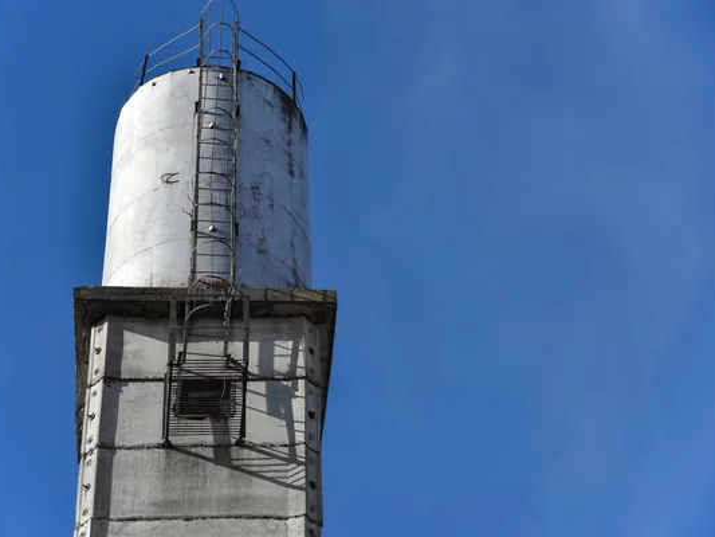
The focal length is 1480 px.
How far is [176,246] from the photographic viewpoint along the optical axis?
26205 millimetres

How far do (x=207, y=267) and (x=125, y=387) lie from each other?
107 inches

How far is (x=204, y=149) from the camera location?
27.4m

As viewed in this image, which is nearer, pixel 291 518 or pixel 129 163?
pixel 291 518

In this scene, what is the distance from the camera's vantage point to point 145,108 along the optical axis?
28587mm

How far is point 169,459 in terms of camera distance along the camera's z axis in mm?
23676

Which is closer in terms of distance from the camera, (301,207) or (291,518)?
(291,518)

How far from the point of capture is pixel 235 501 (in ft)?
76.4

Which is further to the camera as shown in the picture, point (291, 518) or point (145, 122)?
point (145, 122)

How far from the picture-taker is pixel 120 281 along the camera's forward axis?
26.4m

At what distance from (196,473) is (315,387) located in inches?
108

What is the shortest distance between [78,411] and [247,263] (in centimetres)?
393

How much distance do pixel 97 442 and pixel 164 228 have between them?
447cm

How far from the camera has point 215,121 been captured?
2793 centimetres

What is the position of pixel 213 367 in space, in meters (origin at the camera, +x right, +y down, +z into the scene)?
(-2.39, 1.64, 24.59)

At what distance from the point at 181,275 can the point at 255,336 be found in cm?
181

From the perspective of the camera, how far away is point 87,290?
2515cm

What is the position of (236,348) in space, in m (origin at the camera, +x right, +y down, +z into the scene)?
(-2.04, 1.35, 25.00)

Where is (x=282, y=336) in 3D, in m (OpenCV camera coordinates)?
(-1.28, 1.16, 25.32)

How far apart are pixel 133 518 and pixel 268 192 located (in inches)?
282

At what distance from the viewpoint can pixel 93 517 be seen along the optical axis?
22.9 m
